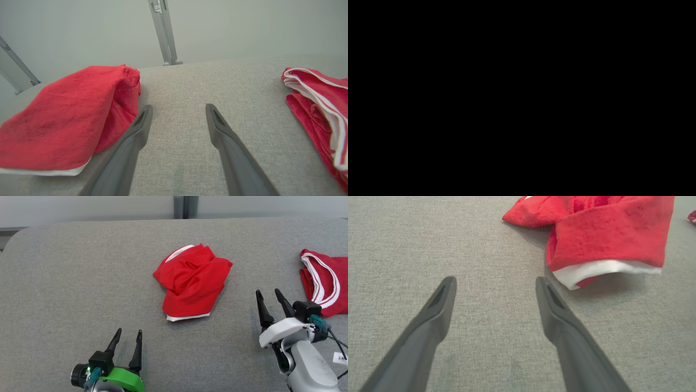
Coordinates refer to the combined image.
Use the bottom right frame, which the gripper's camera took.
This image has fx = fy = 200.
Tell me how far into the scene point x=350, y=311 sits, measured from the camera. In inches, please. It's about 5.5 inches away.
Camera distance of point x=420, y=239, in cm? It's roughly 20.7 centimetres from the lens.
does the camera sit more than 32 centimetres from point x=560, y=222 no
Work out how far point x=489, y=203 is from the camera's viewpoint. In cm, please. 30.4 centimetres.
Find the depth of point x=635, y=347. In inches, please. The camera is 7.5 inches from point x=635, y=347.
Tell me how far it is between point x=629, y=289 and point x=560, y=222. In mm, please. About 106 millimetres, straight-line.
